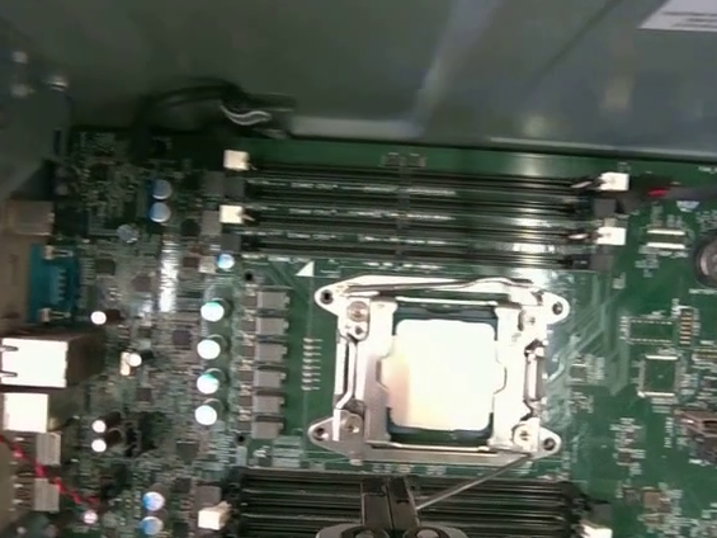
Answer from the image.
- depth of point (415,360)
(A) 42.1cm (B) 19.7cm
- B
- distance camera the green circuit board at (679,385)
(A) 20.8cm (B) 13.1cm
- A
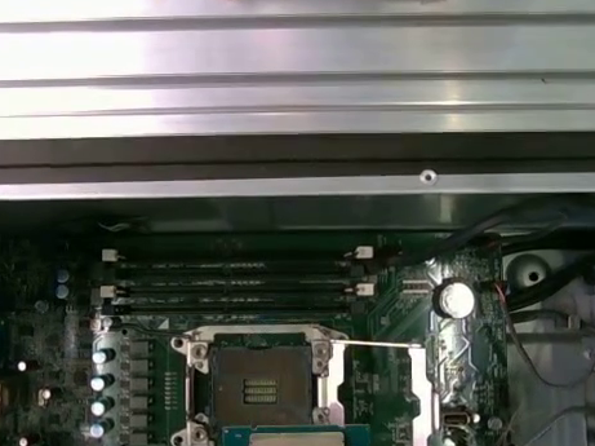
- depth of the motherboard at (34,334)
(A) 17.7cm (B) 10.8cm (C) 28.8cm
- C
- distance camera point (265,12)
(A) 17.0cm (B) 34.6cm
- B
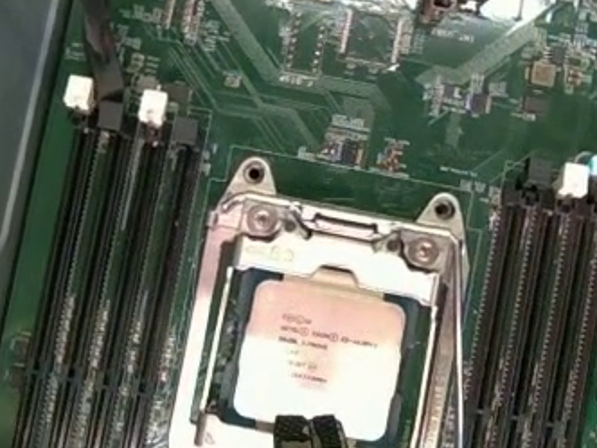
- depth of the green circuit board at (338,35)
(A) 20.4cm (B) 11.2cm
- A
- distance camera the cpu cover at (329,238)
(A) 32.7cm (B) 53.2cm (C) 20.1cm
- C
